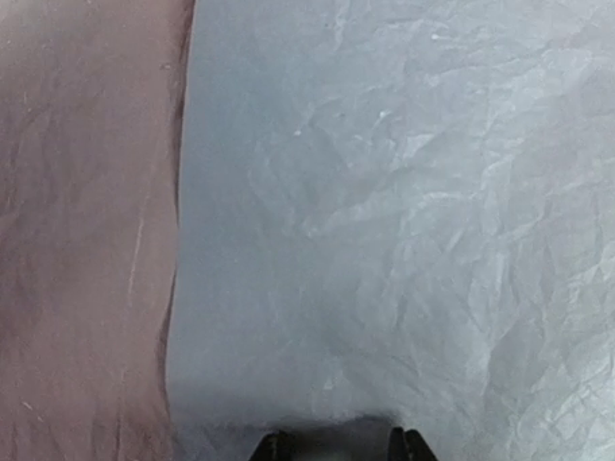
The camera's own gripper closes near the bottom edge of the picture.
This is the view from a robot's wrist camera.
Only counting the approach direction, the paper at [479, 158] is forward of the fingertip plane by 3.2 centimeters.
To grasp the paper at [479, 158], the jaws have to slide right.
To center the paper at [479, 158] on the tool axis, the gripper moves 3.0 centimeters right and 5.7 centimeters up.
